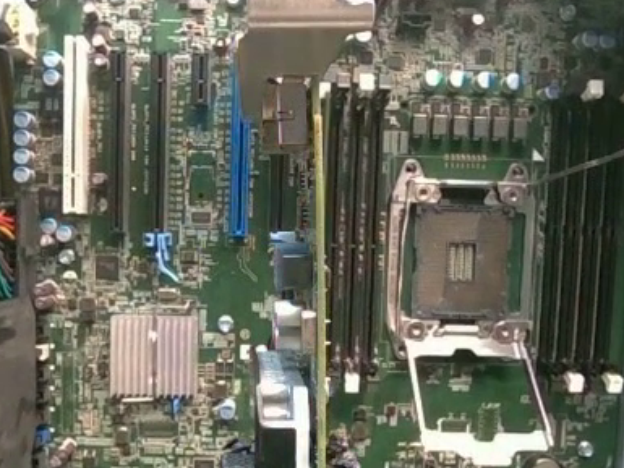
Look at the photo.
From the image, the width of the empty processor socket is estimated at 49mm.
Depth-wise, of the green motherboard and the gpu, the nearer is the gpu.
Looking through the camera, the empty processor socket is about 330mm away.
